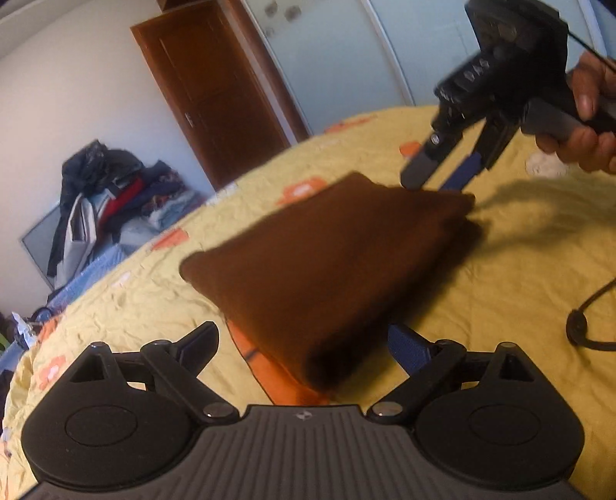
Prompt: Can you tell how far pixel 160,362 is from the camera? Use inches.
Response: 3.1

Prompt: Work out how far pixel 324,42 is from the camera's viewpoint. Use inches.
Response: 41.3

Prompt: Which of pixel 118,44 and pixel 237,190 is the camera farther from?
Response: pixel 118,44

Prompt: Please tell me the depth of pixel 471,276 as seen from the camera. Use inches.
Response: 7.6

Prompt: Tell me: pixel 509,230 or pixel 171,419, which is nearer the camera?
Response: pixel 171,419

Prompt: distance pixel 237,190 and pixel 509,230
Use inches.
Response: 24.0

